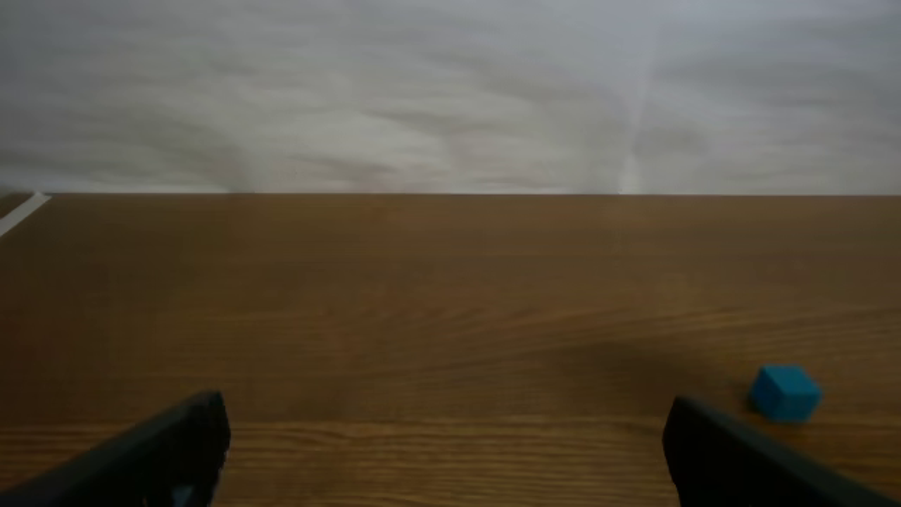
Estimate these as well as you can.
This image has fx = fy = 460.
**Question:** I need to line up with the blue cube seen at 784,392. How far sideways (cm)?
**Answer:** Right 21.6 cm.

**Question:** Along the direction of approach, how far does the blue cube seen at 784,392 lie ahead of the tips (cm)?
**Answer:** 16.9 cm.

